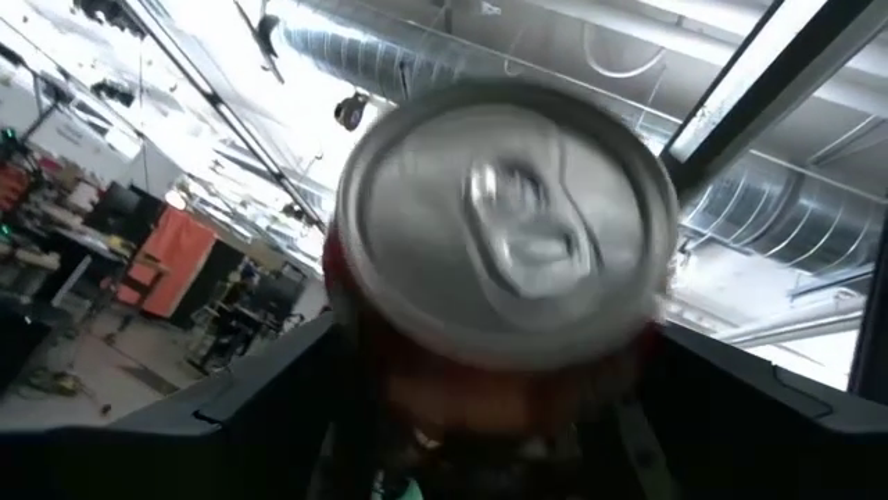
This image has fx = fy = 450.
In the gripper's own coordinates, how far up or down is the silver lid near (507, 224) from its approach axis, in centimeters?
Just 3 cm up.
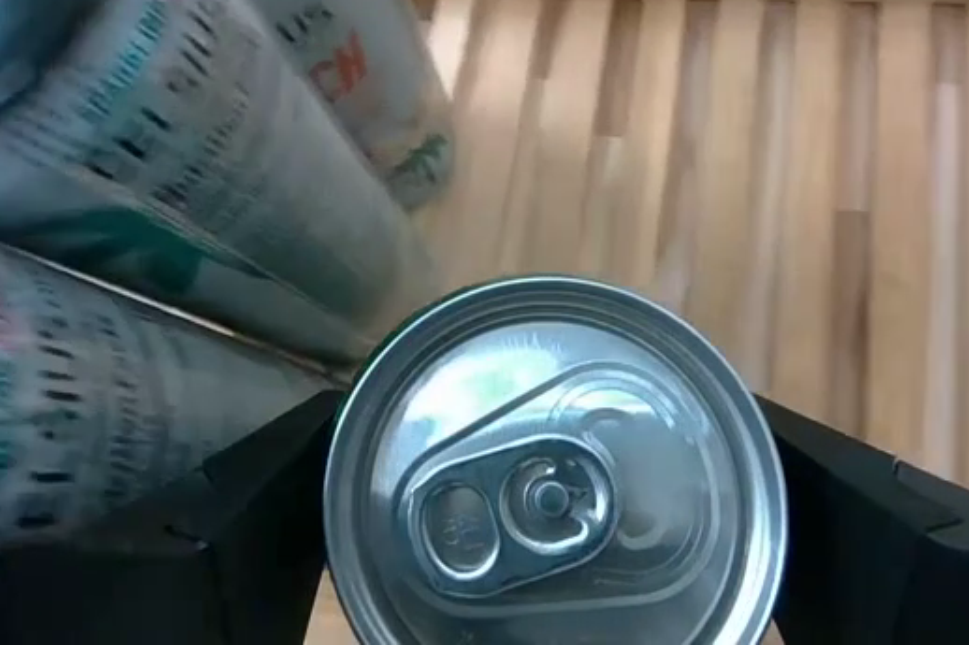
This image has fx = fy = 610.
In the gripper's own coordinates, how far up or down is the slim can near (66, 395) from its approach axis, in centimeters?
Just 2 cm up.
